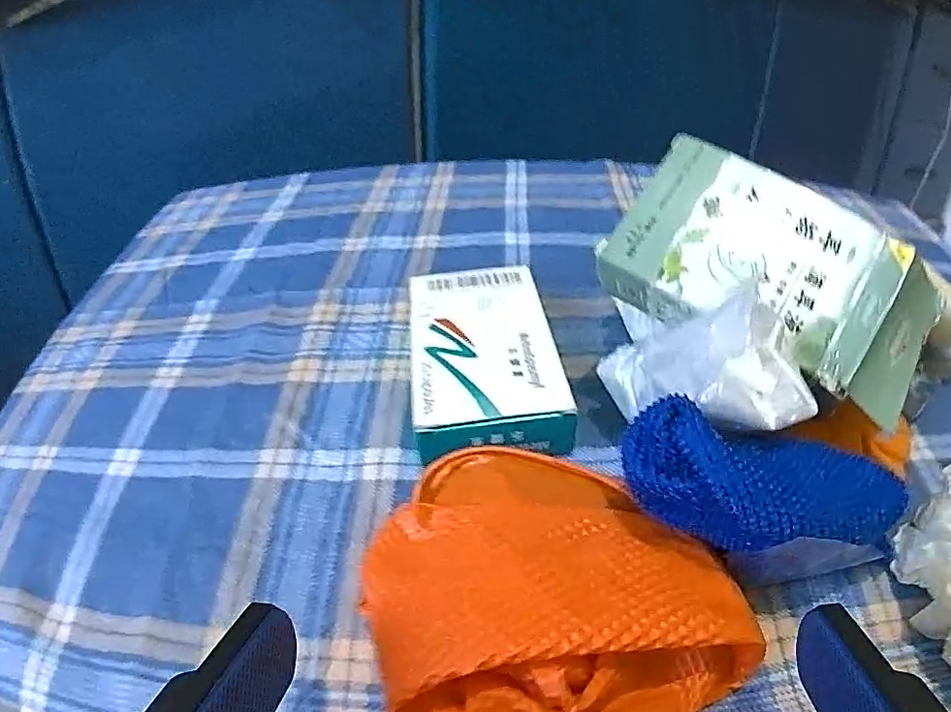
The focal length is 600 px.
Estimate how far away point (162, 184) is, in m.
0.413
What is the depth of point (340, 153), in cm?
49.1
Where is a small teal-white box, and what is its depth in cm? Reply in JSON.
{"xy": [487, 374], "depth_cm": 18.9}
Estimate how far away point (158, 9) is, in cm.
30.8
